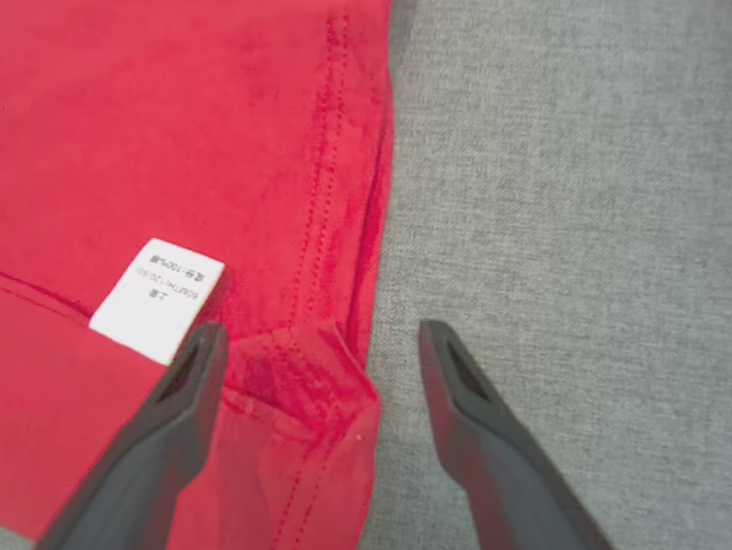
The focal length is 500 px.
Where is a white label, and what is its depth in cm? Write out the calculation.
Pixel: (160, 300)
Edges: (127, 346), (186, 248)
Apparent span = sqrt((186 - 127)**2 + (346 - 248)**2) = 114 px
Actual span ~ 3.2 cm
Distance = focal length * actual span / apparent span = 500 * 3.2 / 114 = 14.0 cm
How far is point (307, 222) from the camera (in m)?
0.143
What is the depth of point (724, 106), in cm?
13.8
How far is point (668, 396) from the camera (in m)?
0.128
